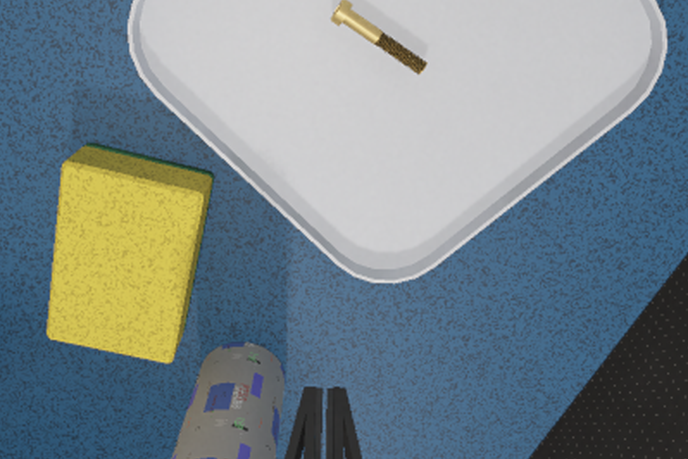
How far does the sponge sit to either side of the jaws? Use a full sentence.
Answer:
The lateral shift required before the jaws line up with the sponge is 10.6 cm to the left.
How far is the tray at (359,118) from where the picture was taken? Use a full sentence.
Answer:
The depth of the tray is 33.5 cm.
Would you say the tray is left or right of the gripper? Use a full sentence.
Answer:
The side of the gripper that the tray is on is the right.
